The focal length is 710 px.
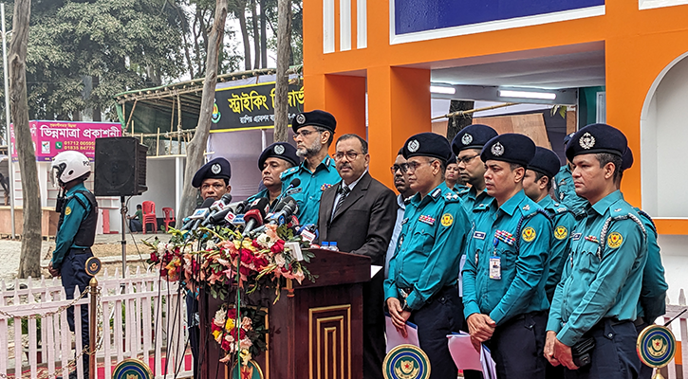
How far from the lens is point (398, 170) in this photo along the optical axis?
5.57 metres

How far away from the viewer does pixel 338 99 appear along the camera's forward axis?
27.5ft

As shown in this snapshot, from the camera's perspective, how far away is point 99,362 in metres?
7.14

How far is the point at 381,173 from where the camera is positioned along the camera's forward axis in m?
7.78

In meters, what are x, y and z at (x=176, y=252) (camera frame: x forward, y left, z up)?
(3.90, 0.92, -0.35)

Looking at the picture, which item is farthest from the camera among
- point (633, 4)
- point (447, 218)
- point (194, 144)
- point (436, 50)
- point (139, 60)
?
point (139, 60)

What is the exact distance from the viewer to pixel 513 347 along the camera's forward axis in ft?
12.5

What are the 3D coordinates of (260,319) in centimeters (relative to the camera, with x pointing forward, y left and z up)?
(376, 44, -69)

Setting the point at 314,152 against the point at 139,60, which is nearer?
the point at 314,152

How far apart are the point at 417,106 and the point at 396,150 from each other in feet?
1.95

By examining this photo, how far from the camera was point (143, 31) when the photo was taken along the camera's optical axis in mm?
32312

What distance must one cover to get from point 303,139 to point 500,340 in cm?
204

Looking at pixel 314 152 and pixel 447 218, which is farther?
pixel 314 152

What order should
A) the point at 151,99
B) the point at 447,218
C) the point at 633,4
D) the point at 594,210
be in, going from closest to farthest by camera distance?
1. the point at 594,210
2. the point at 447,218
3. the point at 633,4
4. the point at 151,99

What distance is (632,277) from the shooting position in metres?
3.37

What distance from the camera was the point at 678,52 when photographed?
5.90 m

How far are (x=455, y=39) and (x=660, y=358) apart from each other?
4.53 meters

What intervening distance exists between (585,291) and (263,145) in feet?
61.8

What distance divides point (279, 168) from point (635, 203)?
3.12 m

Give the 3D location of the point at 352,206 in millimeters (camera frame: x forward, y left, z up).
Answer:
(4602, -55, -108)

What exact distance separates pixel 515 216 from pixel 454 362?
0.97 m

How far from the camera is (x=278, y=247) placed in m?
3.55

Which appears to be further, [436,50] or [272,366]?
[436,50]
